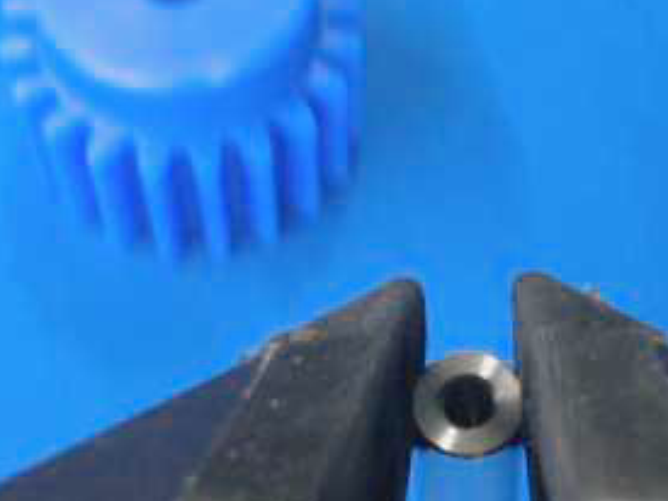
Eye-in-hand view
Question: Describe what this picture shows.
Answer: Two dark gripper fingers hold a small round metal part with a hole in it, with a blue toothed gear nearby on a blue surface.

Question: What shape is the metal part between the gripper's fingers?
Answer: It is round, like a ring with a hole in the middle.

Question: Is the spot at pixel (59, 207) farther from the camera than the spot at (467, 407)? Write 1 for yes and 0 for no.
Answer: 1

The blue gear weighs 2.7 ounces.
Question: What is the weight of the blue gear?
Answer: The blue gear weighs 2.7 ounces.

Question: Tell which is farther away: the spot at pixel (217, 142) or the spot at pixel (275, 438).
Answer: spot at pixel (217, 142)

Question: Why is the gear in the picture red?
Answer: The gear isn't red; it is blue.

